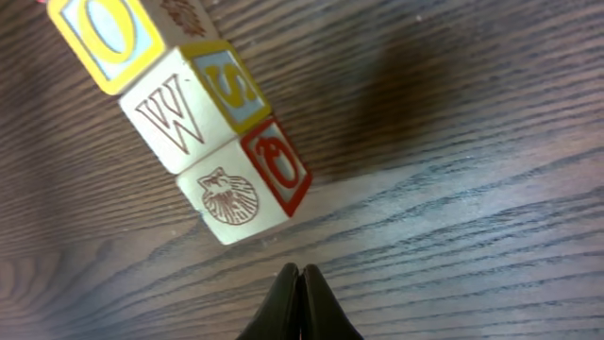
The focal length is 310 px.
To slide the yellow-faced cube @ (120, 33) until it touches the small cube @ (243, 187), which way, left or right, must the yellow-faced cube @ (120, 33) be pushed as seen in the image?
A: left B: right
B
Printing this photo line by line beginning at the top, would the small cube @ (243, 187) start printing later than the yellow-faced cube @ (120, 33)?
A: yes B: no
A
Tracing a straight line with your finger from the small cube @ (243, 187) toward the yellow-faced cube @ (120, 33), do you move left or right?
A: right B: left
B
